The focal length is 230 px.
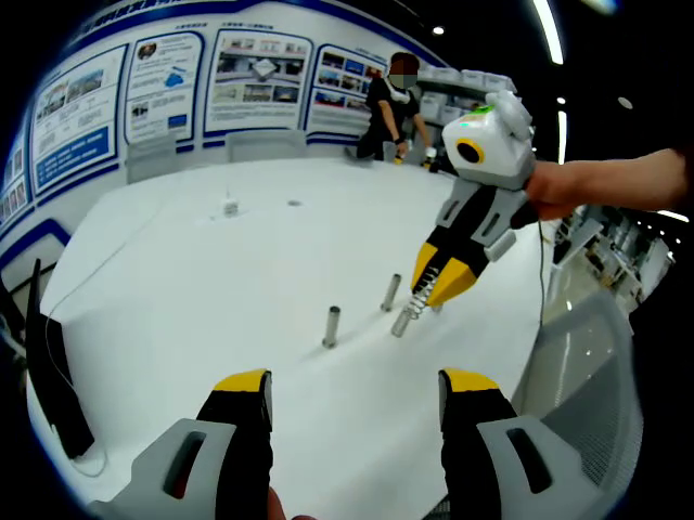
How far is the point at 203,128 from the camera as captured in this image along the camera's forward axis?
4.612 feet

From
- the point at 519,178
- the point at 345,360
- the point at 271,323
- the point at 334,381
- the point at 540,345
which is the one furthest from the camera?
the point at 540,345

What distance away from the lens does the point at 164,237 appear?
349mm

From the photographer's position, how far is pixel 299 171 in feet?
2.779

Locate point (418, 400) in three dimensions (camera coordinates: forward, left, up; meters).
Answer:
(0.207, -0.071, -0.143)

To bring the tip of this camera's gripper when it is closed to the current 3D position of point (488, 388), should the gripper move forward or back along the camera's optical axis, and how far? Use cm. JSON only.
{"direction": "back", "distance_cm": 4.0}

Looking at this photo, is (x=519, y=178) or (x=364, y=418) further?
(x=364, y=418)

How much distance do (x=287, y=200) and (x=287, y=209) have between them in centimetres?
5.9

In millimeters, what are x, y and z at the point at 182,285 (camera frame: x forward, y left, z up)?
(271, 247, -29)

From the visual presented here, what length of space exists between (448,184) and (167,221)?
1.376 metres

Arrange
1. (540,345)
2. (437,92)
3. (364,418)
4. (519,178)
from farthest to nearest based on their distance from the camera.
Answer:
(437,92), (540,345), (364,418), (519,178)

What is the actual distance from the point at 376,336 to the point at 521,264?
0.533 m

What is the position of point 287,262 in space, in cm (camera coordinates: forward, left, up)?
(36.1, 10.2, 0.4)

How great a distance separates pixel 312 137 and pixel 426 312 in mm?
2381

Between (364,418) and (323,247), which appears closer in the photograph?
(364,418)

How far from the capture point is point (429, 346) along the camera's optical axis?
0.272 metres

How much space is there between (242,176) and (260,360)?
0.721 m

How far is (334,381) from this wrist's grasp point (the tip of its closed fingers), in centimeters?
11.8

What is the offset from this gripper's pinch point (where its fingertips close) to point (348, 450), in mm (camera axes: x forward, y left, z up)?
(41, 6, -106)

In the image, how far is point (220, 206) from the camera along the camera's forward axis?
0.491m

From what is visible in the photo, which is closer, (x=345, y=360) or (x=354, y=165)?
(x=345, y=360)

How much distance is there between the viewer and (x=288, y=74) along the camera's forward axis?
60.52 inches

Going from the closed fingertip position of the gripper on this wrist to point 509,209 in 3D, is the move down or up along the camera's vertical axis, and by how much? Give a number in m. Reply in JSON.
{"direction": "up", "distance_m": 0.105}

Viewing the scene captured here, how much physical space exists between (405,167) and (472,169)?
1388mm

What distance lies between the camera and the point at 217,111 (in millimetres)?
1390

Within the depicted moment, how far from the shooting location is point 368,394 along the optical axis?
0.680 ft

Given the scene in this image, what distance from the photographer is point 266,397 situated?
3.29 inches
